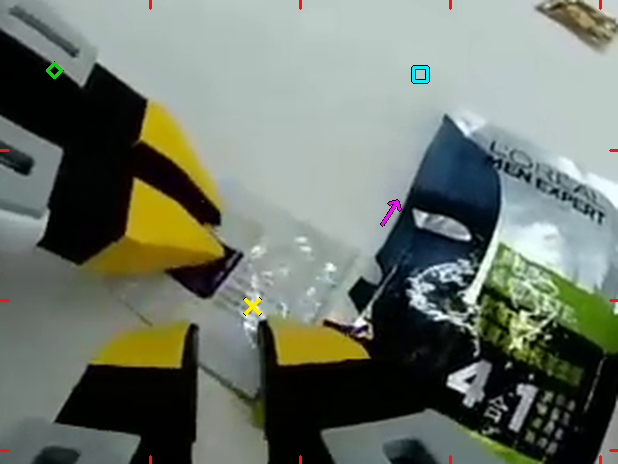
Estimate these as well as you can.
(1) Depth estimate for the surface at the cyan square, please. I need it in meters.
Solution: 0.208m.
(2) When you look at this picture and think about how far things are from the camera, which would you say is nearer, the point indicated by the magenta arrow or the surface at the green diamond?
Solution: The surface at the green diamond.
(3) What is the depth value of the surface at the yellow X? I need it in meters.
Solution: 0.143m.
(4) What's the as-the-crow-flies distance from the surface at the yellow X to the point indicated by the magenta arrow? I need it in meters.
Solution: 0.070m.
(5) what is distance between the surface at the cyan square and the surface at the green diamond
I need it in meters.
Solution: 0.177m.
